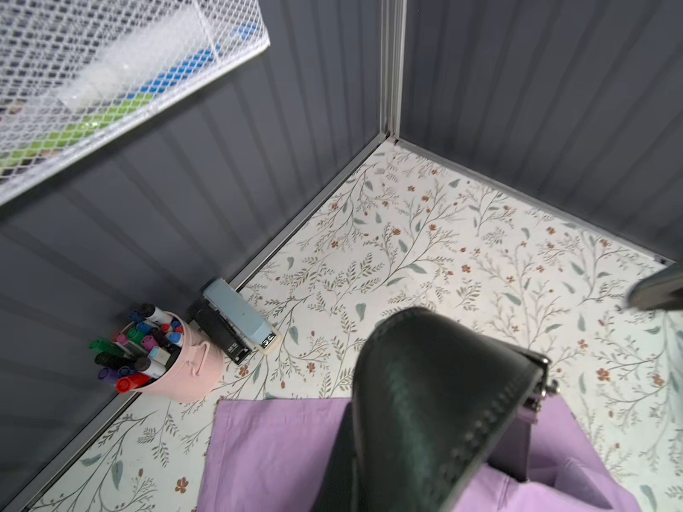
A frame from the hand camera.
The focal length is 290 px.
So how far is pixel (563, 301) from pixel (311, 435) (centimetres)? 46.1
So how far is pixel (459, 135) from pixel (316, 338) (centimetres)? 54.1
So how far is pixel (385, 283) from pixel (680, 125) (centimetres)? 52.2
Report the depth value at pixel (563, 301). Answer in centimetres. 46.6
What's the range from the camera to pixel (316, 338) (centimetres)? 48.4
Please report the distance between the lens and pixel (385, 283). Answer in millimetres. 522
